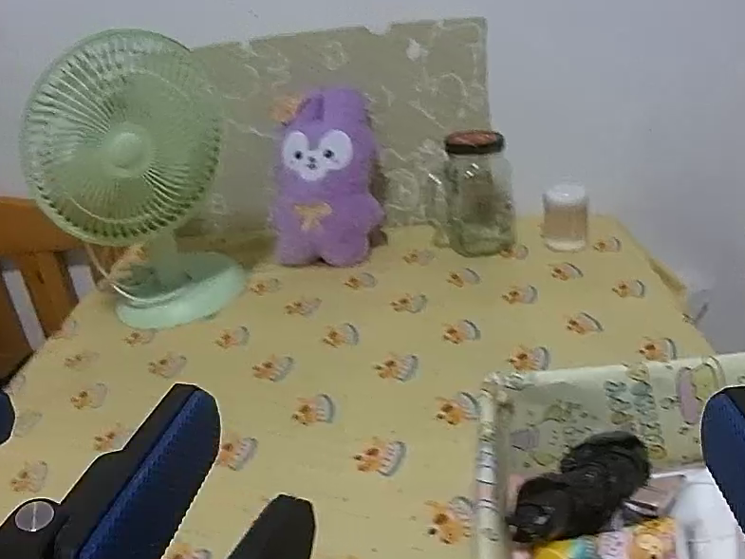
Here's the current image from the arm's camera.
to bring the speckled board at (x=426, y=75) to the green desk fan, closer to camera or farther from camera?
closer
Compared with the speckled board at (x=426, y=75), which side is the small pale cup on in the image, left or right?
right
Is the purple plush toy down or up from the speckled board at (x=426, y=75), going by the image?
down
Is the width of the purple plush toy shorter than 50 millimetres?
no
